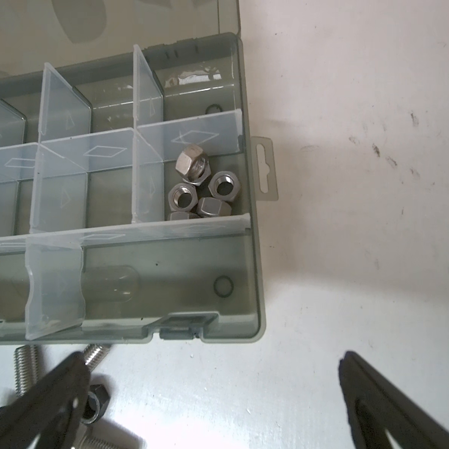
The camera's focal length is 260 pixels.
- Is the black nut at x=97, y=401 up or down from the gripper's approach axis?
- Down.
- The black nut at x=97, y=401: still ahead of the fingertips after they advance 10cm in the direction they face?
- no
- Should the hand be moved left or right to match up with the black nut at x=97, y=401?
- Left.
